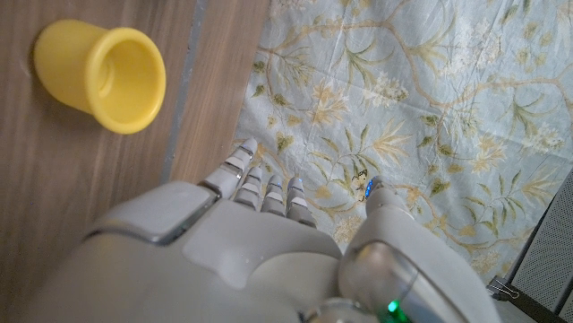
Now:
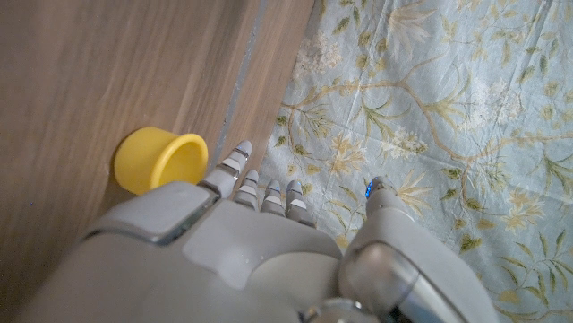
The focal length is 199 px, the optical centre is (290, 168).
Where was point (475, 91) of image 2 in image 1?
[459, 33]
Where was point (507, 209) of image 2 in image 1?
[475, 153]
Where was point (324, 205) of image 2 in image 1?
[306, 157]
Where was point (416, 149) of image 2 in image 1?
[397, 96]
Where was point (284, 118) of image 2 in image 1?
[261, 65]
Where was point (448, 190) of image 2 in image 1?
[425, 137]
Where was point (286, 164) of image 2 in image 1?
[266, 116]
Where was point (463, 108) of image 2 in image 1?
[445, 51]
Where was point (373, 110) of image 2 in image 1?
[356, 55]
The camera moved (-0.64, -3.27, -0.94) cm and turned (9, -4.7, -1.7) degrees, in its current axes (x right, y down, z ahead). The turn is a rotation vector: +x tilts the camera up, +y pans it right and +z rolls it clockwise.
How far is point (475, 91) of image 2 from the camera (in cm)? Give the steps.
Same point in image 1: (459, 33)
Lens distortion: small, but non-square pixels can throw off triangulation
Depth by eye: about 45.9 cm
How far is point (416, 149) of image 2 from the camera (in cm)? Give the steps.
Same point in image 1: (397, 96)
Lens distortion: small, but non-square pixels can throw off triangulation
Depth by eye: about 48.8 cm
